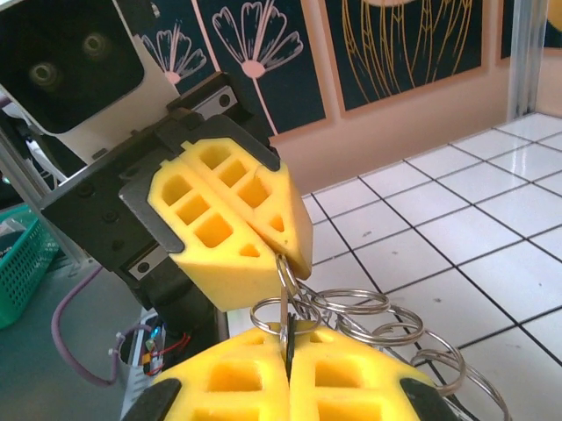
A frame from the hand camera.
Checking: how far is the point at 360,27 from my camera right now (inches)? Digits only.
25.4
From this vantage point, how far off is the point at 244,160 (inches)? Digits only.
4.9
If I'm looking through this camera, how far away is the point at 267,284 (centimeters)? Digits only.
10.9
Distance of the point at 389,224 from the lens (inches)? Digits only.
21.4
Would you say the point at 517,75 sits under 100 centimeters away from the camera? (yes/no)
Yes.
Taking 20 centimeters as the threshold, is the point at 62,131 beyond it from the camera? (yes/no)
No.
